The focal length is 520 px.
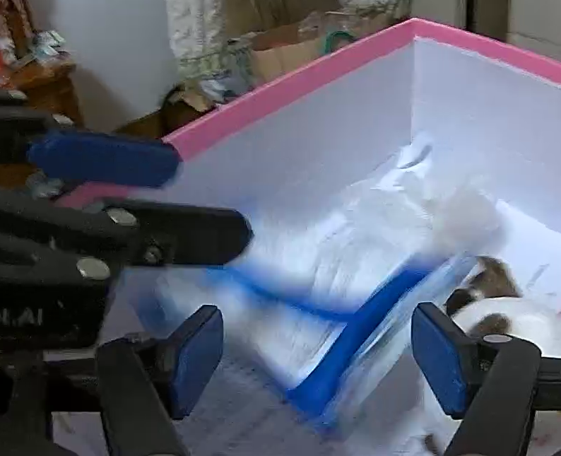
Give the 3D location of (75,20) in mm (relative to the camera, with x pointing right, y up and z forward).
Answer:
(-585, 575, 1333)

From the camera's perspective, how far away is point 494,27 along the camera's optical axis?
3.398ft

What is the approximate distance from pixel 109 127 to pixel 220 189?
1.455 meters

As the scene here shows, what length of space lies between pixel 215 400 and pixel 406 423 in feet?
0.290

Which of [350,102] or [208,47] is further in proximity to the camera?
[208,47]

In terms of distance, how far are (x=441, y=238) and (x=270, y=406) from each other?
4.70 inches

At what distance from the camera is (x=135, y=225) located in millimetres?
128

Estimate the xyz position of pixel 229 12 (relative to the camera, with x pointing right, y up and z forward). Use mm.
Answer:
(-148, 602, 1398)

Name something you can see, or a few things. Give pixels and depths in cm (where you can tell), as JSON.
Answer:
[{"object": "pack", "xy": [364, 334]}, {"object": "box", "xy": [555, 66], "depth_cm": 24.3}]

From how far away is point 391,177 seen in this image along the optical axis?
0.354 metres

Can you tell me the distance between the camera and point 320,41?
106.9 centimetres

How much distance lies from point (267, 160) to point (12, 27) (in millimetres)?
1072

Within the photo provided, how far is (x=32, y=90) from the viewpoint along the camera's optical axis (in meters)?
1.022

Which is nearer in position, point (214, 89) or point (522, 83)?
point (522, 83)

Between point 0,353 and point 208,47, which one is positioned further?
point 208,47

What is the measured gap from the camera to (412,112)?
1.125 ft

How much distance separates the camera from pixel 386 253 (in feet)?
0.909

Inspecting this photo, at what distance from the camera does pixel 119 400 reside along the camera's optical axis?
79 millimetres
